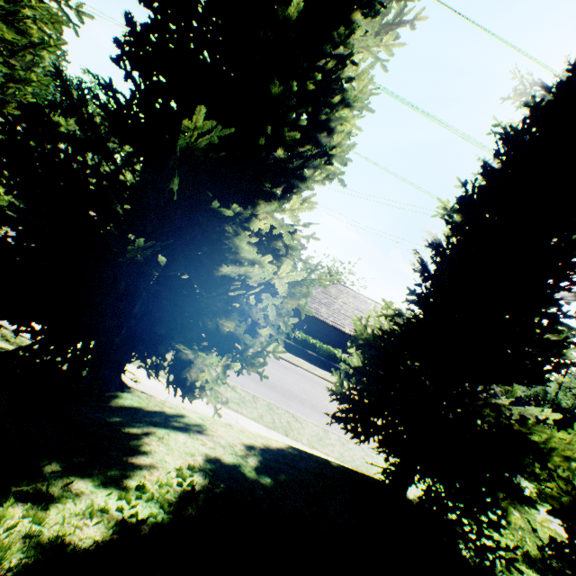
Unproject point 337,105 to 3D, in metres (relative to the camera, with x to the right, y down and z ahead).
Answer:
(0.81, -2.95, 4.66)

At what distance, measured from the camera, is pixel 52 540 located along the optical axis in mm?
2117

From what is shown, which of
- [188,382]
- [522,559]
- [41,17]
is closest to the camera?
[188,382]

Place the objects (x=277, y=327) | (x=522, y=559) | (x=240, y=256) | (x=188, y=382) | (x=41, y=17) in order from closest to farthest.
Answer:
(x=240, y=256)
(x=188, y=382)
(x=522, y=559)
(x=41, y=17)
(x=277, y=327)

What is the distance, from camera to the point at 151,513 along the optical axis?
2703 millimetres

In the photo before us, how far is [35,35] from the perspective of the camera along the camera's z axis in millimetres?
6020

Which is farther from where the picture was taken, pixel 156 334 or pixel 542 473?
pixel 542 473

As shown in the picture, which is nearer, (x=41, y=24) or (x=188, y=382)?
(x=188, y=382)

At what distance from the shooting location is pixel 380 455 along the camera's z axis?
32.9ft

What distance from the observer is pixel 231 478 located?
12.4 ft

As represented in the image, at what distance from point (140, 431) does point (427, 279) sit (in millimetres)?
5606

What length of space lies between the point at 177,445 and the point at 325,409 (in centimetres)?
969

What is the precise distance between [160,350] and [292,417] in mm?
6824

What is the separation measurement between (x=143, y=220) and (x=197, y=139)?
1358 millimetres

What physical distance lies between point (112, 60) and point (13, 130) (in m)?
1.68

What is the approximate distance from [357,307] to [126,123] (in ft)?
87.7

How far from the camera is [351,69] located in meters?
4.66

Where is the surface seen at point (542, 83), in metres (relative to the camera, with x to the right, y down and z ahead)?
(4.64, -3.74, 5.25)

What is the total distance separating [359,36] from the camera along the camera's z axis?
5.02 m

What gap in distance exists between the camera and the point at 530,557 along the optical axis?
5.15m

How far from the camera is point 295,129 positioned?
4898 millimetres

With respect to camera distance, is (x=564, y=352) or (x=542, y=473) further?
(x=542, y=473)

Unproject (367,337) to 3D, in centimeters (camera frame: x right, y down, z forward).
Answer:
(146, 91, 526)
